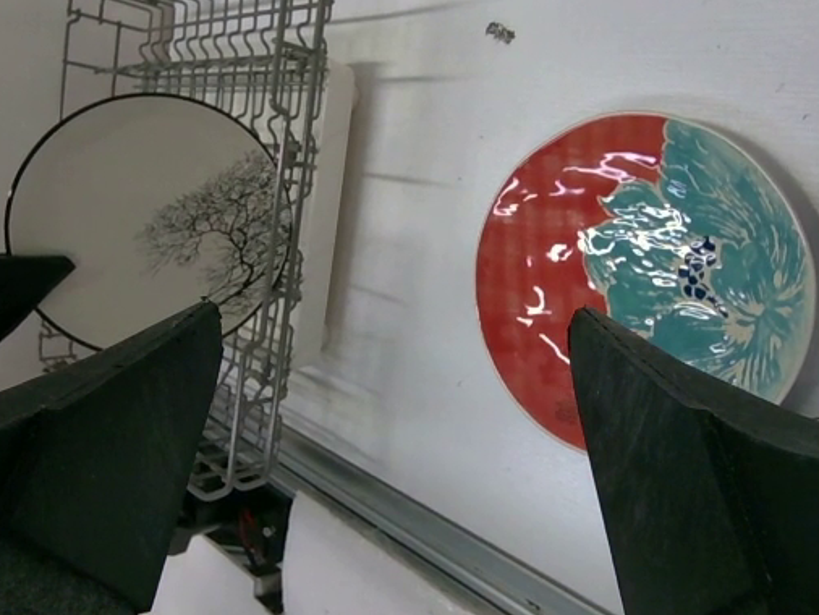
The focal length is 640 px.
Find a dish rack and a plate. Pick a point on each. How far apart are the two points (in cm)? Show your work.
Dish rack: at (217, 20), depth ≈ 67.0 cm
Plate: at (641, 219), depth ≈ 39.8 cm
Gap across the image ≈ 41.5 cm
Depth gap = 67.0 - 39.8 = 27.2 cm
Straight-line distance = sqrt(gap across the image^2 + depth gap^2) = sqrt(41.5^2 + 27.2^2) = 49.6 cm
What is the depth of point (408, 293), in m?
0.54
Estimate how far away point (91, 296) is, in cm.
48.5
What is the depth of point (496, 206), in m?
0.45
